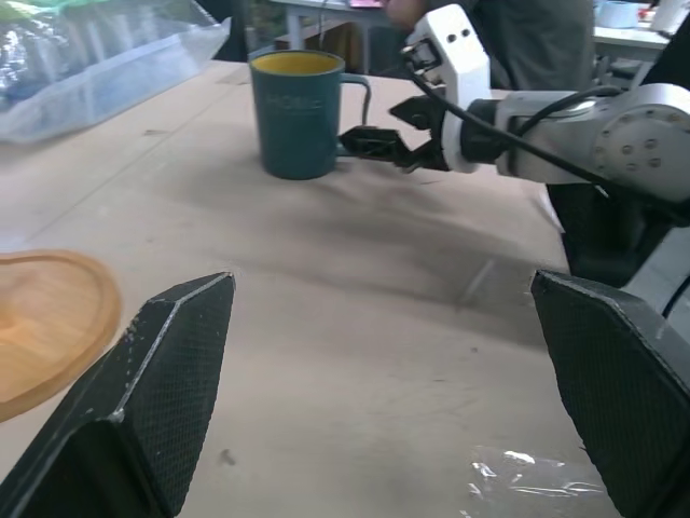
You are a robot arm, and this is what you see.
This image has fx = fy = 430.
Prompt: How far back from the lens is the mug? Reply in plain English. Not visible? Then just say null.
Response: Close to 34.8 cm.

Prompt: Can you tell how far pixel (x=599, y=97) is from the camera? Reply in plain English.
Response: It's about 25.9 cm away.

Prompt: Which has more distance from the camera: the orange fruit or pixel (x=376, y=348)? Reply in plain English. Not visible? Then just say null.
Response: null

